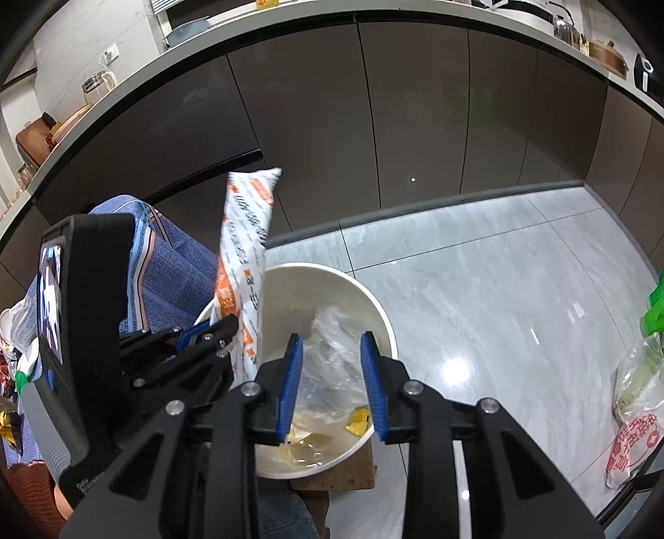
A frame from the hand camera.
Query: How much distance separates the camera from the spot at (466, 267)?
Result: 73.9 centimetres.
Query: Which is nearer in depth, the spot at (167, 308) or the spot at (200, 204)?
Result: The spot at (167, 308).
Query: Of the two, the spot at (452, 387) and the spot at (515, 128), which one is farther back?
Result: The spot at (515, 128).
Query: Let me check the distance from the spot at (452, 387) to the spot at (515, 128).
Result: 90.9 centimetres.
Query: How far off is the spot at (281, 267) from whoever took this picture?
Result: 24.4 centimetres.
